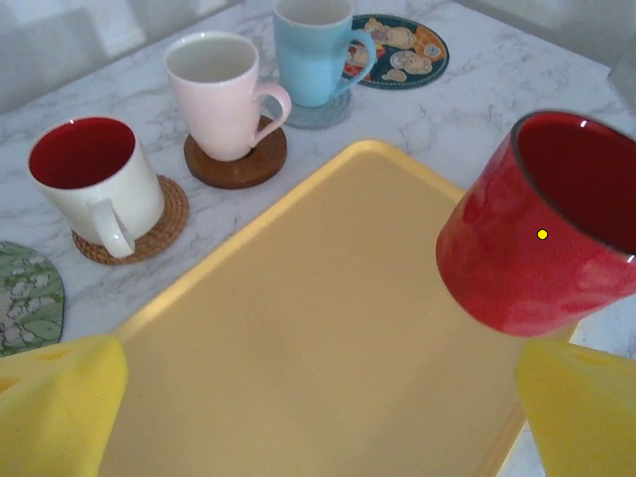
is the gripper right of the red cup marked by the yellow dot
No.
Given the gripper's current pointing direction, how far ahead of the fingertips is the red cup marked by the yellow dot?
About 66 mm.
